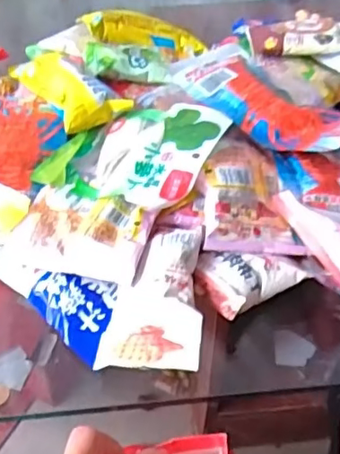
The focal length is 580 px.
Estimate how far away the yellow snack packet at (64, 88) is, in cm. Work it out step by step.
Edges: (19, 64), (109, 121)
Real size ≈ 10.9 cm
Size in the image = √((109 - 19)² + (121 - 64)²) = 107 px
Depth = focal length × real size / size in the image = 580 × 10.9 / 107 = 59.1 cm
